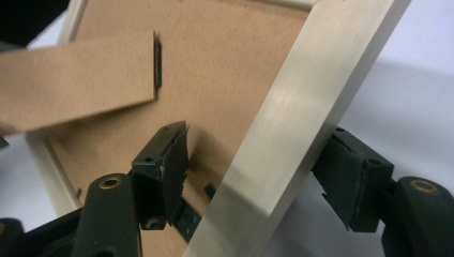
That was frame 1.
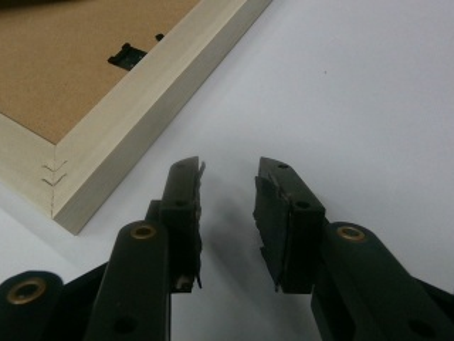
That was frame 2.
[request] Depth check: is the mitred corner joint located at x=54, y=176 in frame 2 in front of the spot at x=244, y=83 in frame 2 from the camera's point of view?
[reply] Yep
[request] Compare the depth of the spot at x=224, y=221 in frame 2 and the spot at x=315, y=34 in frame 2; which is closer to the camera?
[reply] The spot at x=224, y=221 in frame 2
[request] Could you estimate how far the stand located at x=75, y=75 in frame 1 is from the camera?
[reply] 156 millimetres
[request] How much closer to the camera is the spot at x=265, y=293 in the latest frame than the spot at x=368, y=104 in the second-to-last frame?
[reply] 40 millimetres
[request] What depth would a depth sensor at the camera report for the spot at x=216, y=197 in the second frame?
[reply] 123 millimetres
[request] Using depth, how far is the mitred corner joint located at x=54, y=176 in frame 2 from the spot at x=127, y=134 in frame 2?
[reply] 32 millimetres
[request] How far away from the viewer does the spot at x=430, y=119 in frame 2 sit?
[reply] 139 millimetres
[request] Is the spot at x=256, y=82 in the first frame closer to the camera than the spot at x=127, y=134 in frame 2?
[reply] Yep
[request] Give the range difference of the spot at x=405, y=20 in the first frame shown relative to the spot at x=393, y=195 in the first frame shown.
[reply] 100 millimetres
